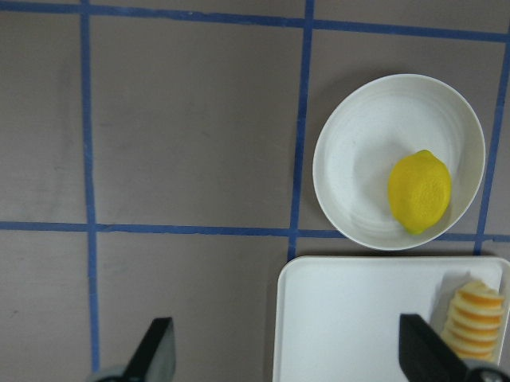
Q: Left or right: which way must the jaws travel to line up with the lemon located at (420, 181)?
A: Right, that's it.
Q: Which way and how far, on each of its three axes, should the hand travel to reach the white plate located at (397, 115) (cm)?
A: I'd say 14.7 cm to the right, 11.4 cm up and 27.7 cm forward.
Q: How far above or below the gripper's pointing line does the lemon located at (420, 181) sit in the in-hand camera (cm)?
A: Go 4.3 cm up.
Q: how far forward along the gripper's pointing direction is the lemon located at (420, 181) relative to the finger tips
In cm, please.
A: 23.3 cm or so.
